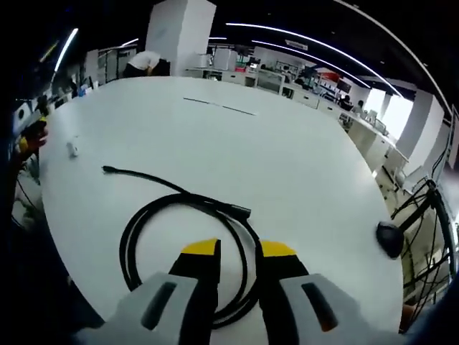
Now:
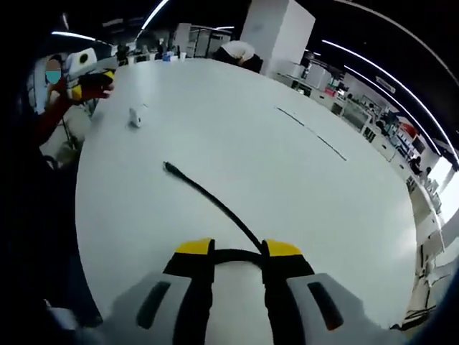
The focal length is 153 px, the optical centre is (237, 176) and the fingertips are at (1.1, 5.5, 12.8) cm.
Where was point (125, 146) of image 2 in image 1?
[73, 174]
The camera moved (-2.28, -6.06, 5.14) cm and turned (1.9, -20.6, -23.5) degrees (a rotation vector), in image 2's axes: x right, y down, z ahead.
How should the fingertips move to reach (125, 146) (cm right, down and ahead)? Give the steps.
Same point in image 1: (73, 174)
Lens distortion: too large to triangulate
Estimated depth ≈ 20.6 cm
Right of the camera ≈ -19.2 cm
Down from the camera ≈ -5.0 cm
Offset = (right, down, depth) - fingertips = (-19.2, -5.0, 20.6) - (1.1, 5.5, 12.8) = (-20.3, -10.5, 7.8) cm
If I closed now, would that point be between the fingertips? no
